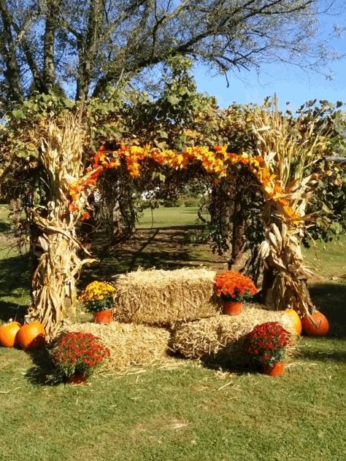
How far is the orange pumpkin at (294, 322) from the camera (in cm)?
682.8
